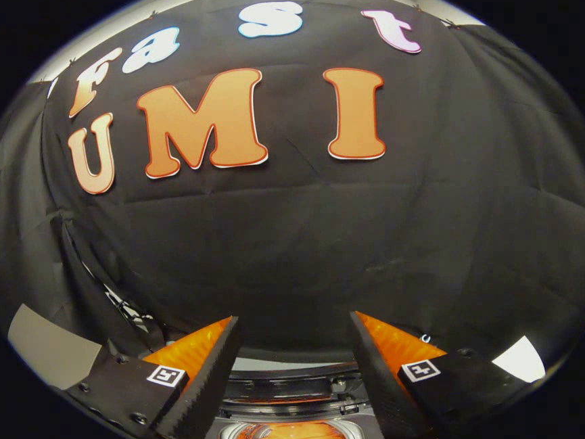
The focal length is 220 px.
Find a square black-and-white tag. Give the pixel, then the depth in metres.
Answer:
(166, 375), 0.056 metres

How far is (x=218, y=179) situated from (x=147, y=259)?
1.652ft

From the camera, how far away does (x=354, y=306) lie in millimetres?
806

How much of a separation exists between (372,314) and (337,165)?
720mm

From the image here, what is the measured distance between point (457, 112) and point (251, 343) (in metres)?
1.481

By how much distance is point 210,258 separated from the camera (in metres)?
0.722

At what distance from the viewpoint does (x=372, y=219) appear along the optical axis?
652 millimetres

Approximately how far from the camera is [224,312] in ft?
2.827

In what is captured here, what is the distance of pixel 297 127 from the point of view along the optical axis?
54.9 cm

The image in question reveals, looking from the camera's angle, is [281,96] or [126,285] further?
[126,285]

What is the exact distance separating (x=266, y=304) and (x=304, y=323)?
0.693ft

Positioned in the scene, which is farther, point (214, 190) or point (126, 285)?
point (126, 285)

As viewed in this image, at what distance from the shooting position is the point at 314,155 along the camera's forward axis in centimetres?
58.0

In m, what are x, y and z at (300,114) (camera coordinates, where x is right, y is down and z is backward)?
(0.021, -0.324, -0.534)

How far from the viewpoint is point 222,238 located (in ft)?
2.248

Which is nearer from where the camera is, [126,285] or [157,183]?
[157,183]

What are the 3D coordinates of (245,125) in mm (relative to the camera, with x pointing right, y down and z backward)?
(-125, -293, -542)

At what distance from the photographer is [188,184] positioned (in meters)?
0.606
